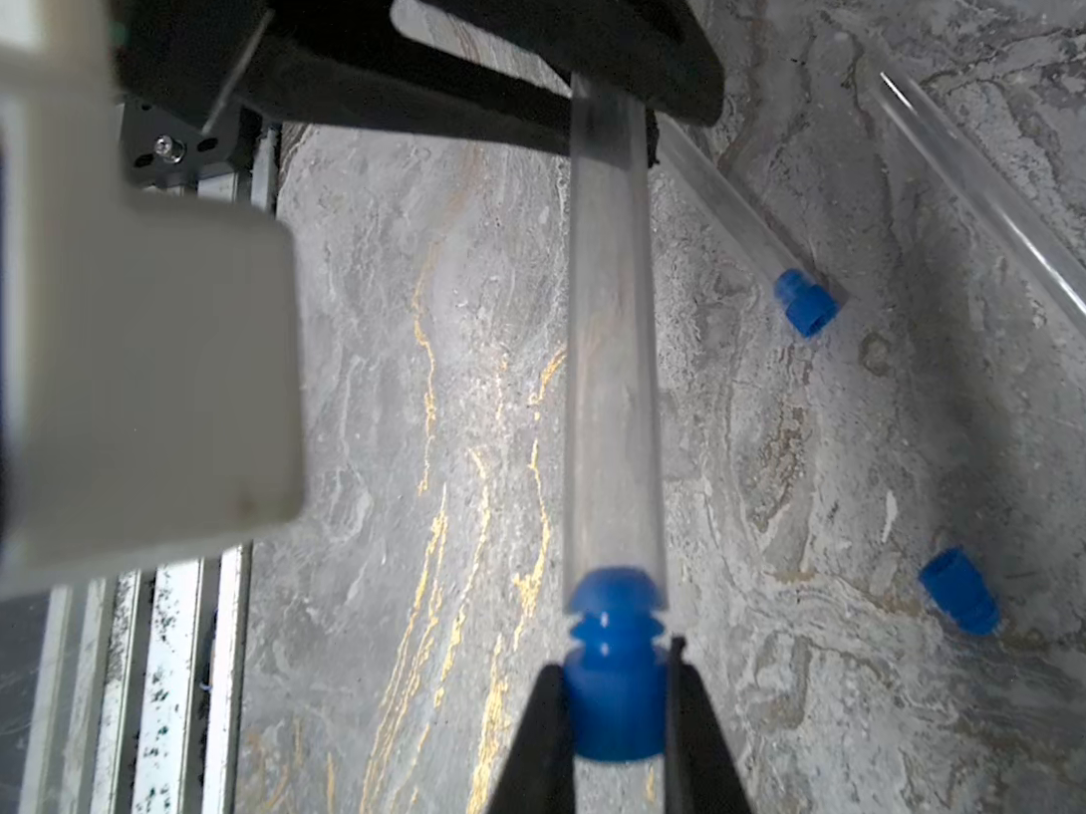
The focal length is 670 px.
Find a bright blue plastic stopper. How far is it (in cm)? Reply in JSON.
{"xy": [616, 682], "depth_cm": 8.7}
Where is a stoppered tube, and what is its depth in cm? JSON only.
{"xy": [742, 225], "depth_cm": 25.4}
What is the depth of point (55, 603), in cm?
27.2
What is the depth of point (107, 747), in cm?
25.3
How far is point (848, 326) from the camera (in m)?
0.238
